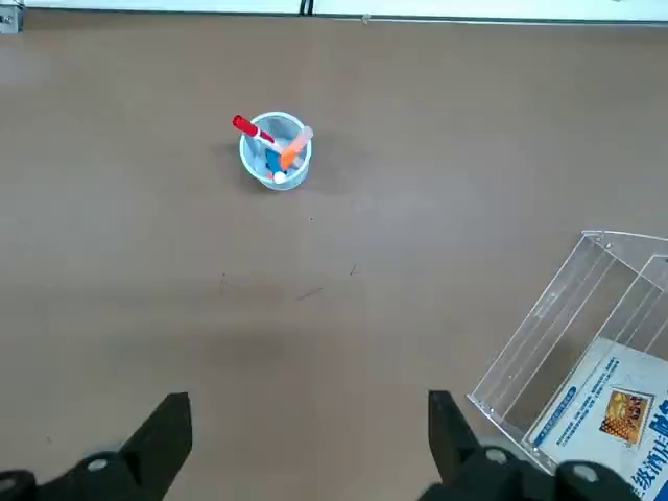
### Between the spot at pixel (635, 402) and the spot at pixel (204, 429), which is further from where the shot was taken?
spot at pixel (204, 429)

### Between the spot at pixel (530, 445) and the spot at pixel (501, 396), which is further from where the shot was taken?
spot at pixel (501, 396)

### Distance from the spot at pixel (501, 396) to the spot at pixel (150, 18), in meters?
0.782

### Work out how far the spot at pixel (204, 429) is from the spot at pixel (70, 279). (in meters)
0.302

